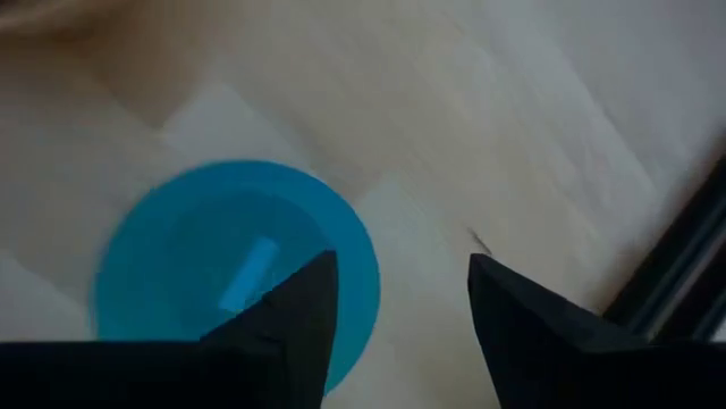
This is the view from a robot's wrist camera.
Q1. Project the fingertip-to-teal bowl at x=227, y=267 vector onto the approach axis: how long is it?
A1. 0.078 meters.

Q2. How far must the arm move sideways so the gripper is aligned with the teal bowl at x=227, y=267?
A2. Left: 0.086 meters.

